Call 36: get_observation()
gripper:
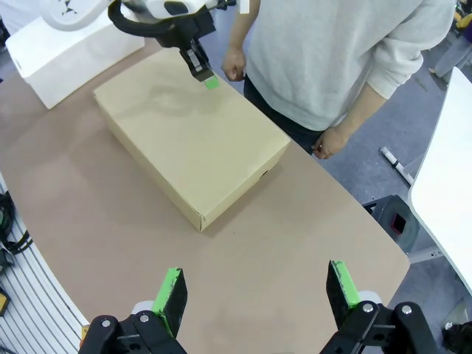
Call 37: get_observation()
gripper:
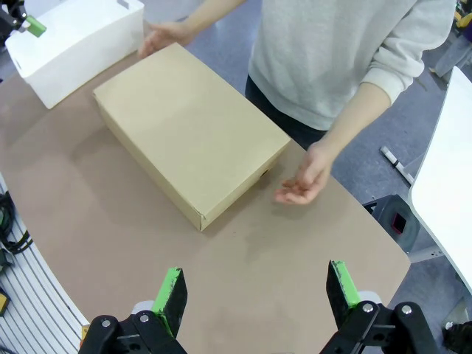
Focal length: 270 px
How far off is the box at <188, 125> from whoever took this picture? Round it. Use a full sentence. The z-distance from the camera to the box at <188, 125> is 17 in.
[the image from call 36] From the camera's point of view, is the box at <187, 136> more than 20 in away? no
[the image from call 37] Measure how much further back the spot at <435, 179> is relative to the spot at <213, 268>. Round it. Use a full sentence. The depth of the spot at <435, 179> exceeds that of the spot at <213, 268> by 3 in.
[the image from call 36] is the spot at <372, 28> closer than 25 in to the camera yes
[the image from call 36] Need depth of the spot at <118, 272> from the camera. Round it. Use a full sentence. Looking through the camera, the spot at <118, 272> is about 18 in away.
